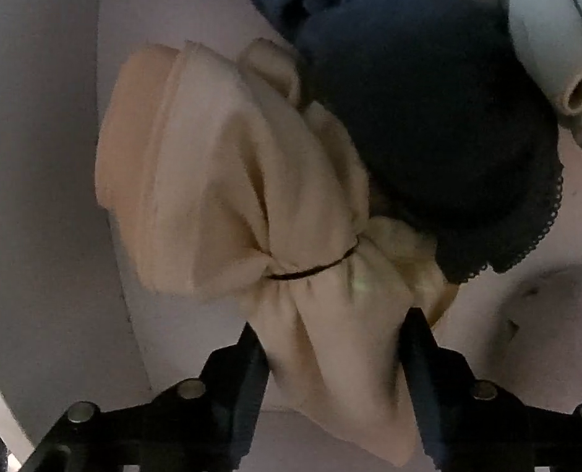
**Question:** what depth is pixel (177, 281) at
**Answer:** About 0.077 m

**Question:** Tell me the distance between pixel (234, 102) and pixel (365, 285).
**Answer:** About 0.048 m

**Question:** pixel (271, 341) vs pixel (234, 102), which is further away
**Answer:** Pixel (271, 341)

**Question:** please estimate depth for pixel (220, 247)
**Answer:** About 0.077 m

